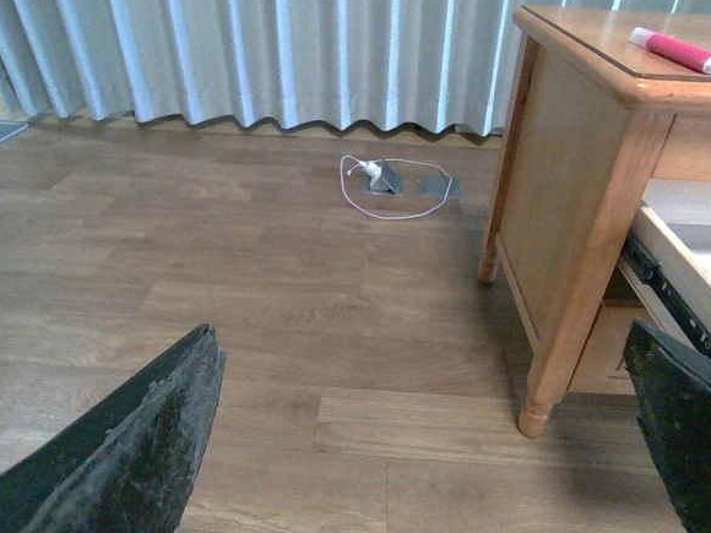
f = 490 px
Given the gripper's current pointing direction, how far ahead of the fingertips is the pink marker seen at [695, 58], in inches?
13.8
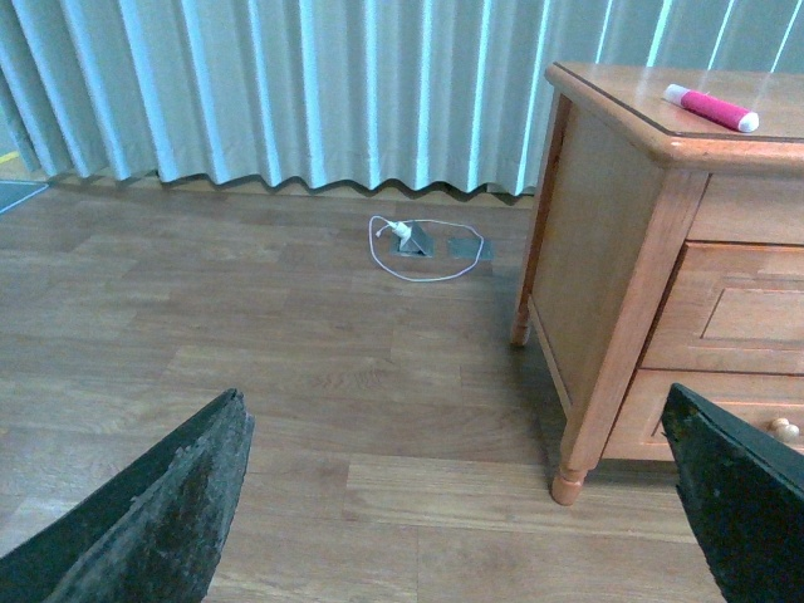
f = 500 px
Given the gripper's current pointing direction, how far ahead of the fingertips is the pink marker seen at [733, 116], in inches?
13.8
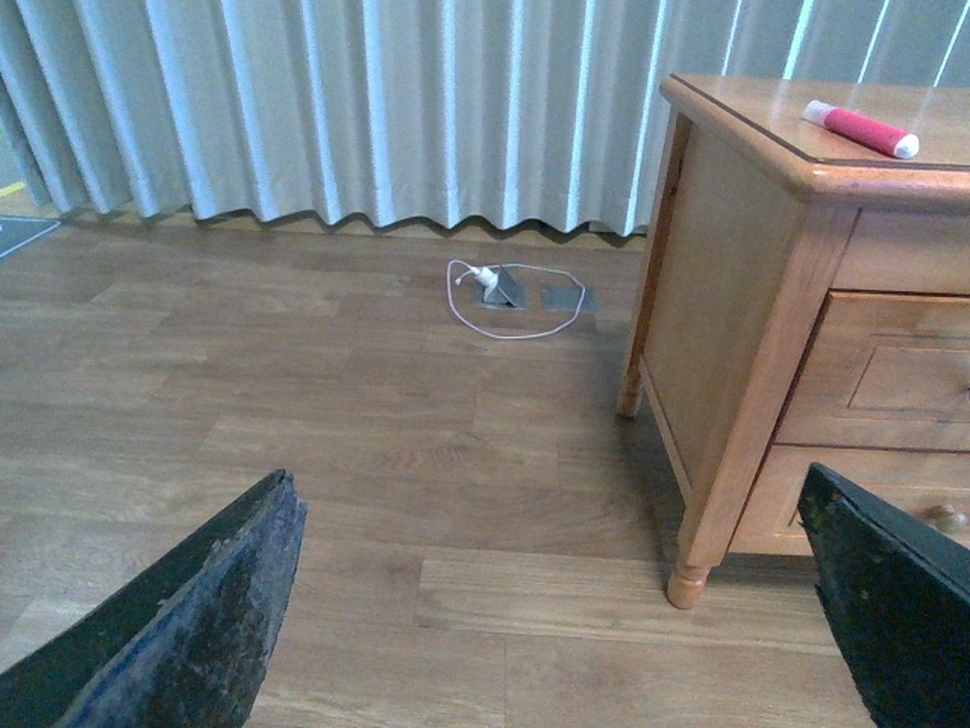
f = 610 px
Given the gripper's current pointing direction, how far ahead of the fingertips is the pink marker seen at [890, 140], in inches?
13.6
